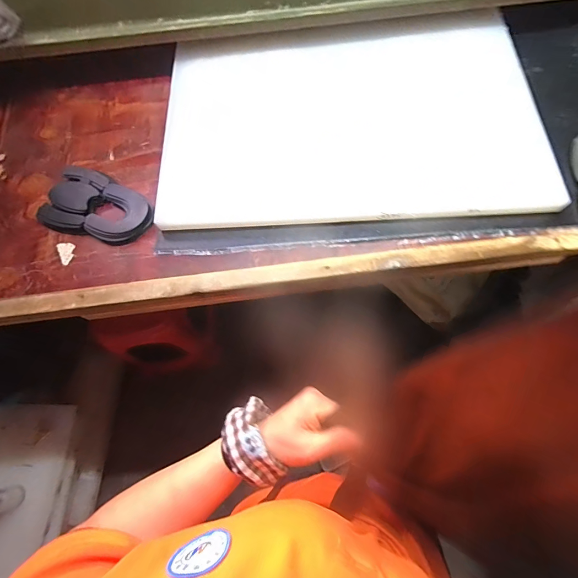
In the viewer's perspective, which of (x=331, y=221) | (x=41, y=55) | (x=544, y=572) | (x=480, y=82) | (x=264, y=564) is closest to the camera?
(x=264, y=564)

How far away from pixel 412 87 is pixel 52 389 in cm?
138.0

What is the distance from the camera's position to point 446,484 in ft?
1.158

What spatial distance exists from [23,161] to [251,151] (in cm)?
44.9

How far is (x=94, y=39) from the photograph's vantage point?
69.0cm

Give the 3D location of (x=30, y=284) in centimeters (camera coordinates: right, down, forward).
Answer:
(-43.6, -0.8, 58.8)

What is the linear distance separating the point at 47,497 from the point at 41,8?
124.3cm

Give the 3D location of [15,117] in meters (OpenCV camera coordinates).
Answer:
(-0.581, -0.367, 0.746)

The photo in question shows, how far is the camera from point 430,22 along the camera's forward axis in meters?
0.677

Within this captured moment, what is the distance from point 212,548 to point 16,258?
0.608 m

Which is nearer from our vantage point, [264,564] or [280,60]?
[264,564]

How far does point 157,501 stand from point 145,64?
93.5 centimetres

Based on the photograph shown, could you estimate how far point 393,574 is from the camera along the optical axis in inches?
9.51

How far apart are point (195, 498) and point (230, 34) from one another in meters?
0.793

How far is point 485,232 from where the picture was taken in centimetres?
51.3

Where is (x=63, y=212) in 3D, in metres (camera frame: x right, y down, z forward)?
(-0.404, -0.137, 0.622)

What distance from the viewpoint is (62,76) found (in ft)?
2.550

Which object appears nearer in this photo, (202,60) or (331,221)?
(331,221)

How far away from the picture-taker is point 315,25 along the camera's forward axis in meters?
0.665

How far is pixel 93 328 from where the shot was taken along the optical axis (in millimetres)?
1042

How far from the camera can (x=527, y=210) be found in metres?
0.485

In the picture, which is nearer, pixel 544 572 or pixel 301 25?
pixel 544 572

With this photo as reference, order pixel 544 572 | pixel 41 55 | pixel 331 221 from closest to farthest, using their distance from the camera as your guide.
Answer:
pixel 544 572 → pixel 331 221 → pixel 41 55
